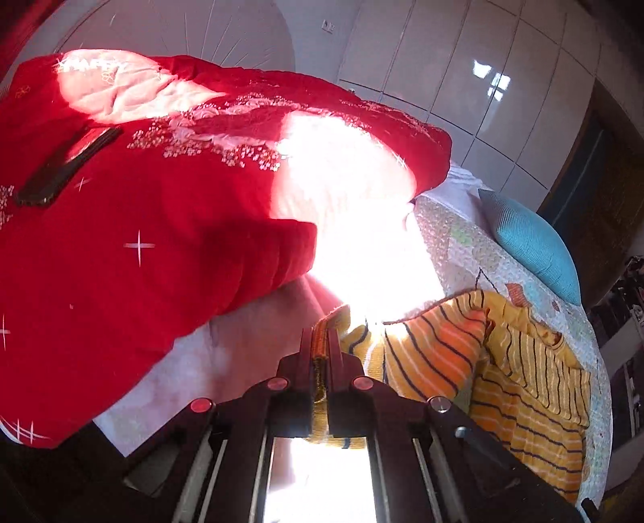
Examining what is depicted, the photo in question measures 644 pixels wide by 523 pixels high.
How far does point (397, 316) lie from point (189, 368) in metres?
0.235

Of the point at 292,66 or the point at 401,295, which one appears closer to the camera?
the point at 401,295

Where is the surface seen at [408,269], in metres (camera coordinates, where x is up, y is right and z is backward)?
(-0.001, 0.134, -0.362)

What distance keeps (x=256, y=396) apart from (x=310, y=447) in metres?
0.132

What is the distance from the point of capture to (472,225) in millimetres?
562

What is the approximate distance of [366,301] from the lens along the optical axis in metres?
0.297

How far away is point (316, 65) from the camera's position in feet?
4.583

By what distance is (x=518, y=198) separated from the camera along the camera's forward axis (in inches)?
67.17

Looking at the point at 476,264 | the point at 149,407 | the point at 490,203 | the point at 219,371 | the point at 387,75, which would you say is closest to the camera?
the point at 149,407

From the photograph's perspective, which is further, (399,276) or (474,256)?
(474,256)

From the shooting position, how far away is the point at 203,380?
0.176 m

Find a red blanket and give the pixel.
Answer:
(141,225)

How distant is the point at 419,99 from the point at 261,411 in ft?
7.816

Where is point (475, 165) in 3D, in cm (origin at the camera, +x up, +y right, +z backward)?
(92.5, 139.0, -177.6)

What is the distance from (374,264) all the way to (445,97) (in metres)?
2.123

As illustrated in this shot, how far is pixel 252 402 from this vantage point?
0.066 m

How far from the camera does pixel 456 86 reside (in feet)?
4.671

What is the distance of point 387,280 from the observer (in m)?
0.333
